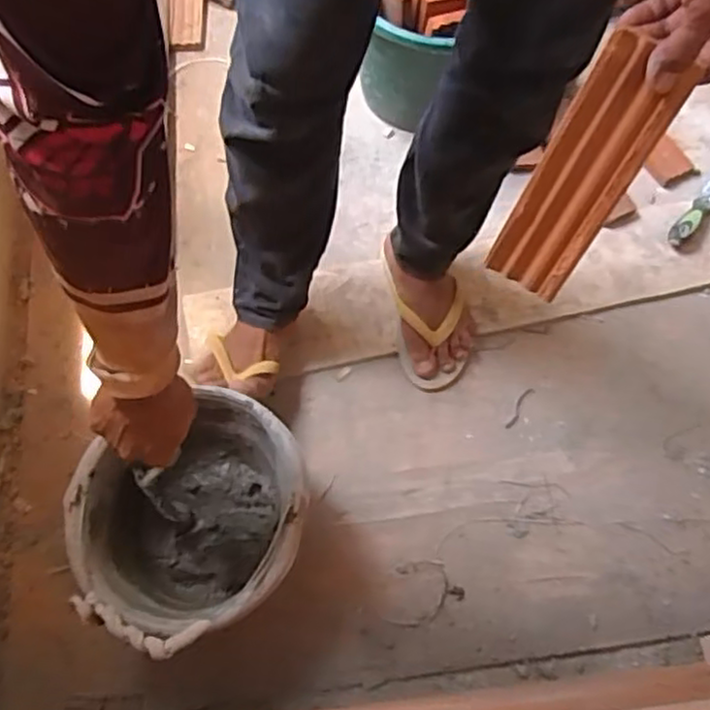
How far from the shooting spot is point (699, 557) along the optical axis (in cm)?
86.1

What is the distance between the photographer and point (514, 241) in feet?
1.773

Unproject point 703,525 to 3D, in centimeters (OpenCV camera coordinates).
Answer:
(44.3, 21.7, 88.0)

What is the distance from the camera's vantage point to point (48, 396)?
0.936m

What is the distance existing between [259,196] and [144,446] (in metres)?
0.289

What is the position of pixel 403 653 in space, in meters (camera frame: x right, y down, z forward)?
(0.056, 0.350, 0.804)

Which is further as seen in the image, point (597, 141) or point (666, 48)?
point (597, 141)

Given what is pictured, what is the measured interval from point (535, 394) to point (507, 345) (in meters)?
0.081

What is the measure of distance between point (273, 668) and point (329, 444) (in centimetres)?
28.4

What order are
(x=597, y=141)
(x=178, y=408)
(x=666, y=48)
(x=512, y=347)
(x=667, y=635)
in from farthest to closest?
(x=512, y=347)
(x=667, y=635)
(x=178, y=408)
(x=597, y=141)
(x=666, y=48)

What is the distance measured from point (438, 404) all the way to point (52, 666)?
0.565 m

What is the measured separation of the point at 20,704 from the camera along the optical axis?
75.2 centimetres

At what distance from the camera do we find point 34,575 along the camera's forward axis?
2.691 ft

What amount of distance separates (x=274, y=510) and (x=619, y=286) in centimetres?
60.2

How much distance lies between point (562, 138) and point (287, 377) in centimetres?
56.3

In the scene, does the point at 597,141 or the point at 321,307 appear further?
the point at 321,307

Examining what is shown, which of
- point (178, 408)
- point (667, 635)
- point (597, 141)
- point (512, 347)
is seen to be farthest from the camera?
point (512, 347)

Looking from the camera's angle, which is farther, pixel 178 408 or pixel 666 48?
pixel 178 408

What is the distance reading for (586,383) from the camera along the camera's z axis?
96.4cm

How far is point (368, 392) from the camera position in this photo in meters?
0.954

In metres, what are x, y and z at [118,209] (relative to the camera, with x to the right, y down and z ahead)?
(-0.144, -0.088, 0.420)

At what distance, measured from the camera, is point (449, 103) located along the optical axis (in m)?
0.757

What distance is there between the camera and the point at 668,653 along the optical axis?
2.669 ft
